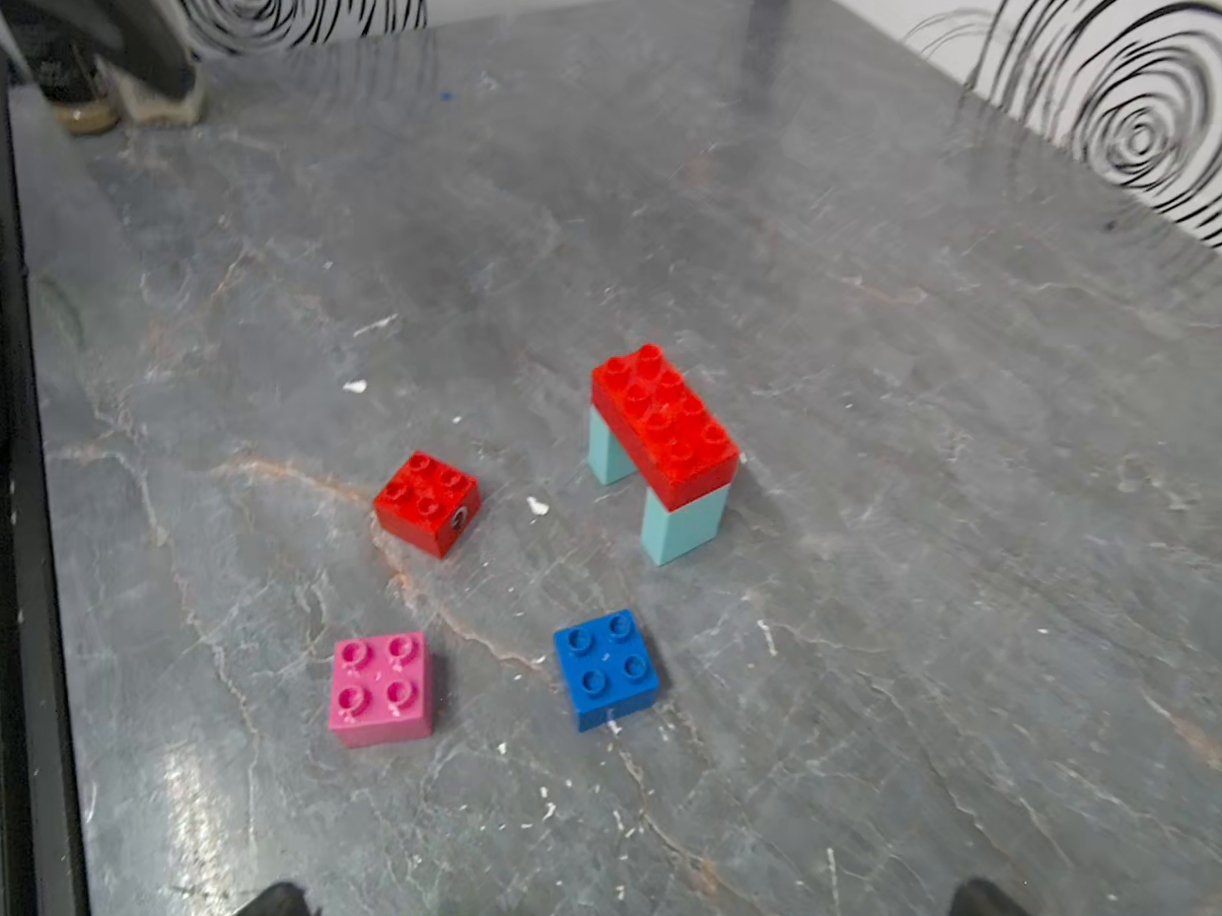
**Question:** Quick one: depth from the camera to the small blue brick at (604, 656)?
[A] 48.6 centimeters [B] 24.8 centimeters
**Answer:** [B]

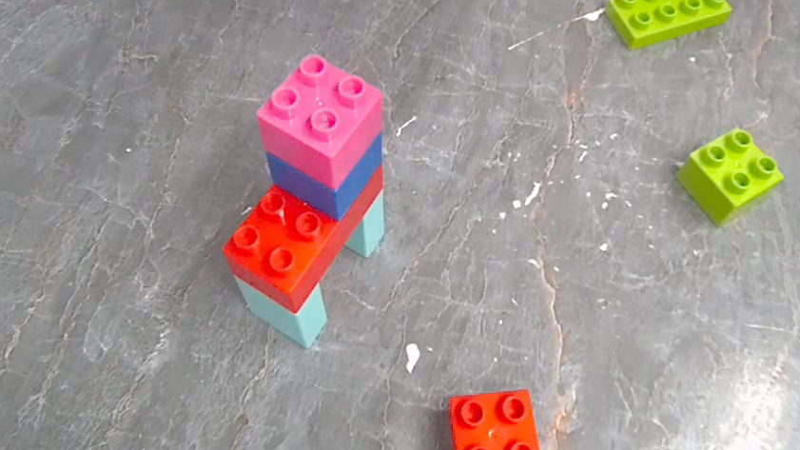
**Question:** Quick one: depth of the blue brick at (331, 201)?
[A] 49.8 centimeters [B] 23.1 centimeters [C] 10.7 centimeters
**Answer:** [B]

